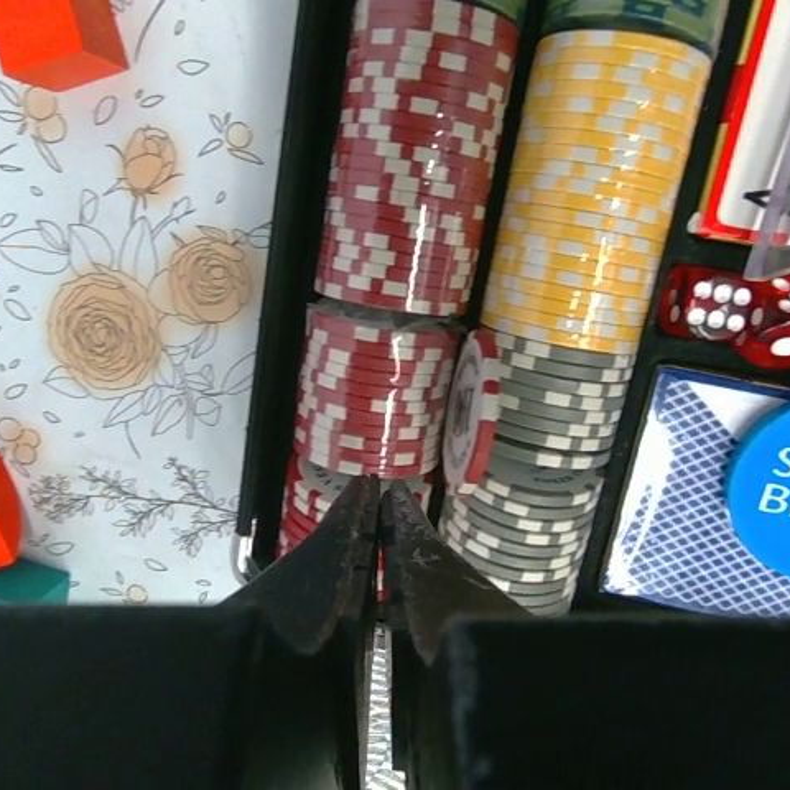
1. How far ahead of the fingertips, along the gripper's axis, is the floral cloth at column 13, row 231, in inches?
4.2 inches
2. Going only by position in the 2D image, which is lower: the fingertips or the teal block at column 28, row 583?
The teal block at column 28, row 583
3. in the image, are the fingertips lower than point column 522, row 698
Nope
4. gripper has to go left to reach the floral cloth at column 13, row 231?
Yep
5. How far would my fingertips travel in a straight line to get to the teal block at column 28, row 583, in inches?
6.2 inches
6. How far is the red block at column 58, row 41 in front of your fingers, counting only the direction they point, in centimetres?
11.0 centimetres
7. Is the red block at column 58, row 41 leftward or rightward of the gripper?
Left
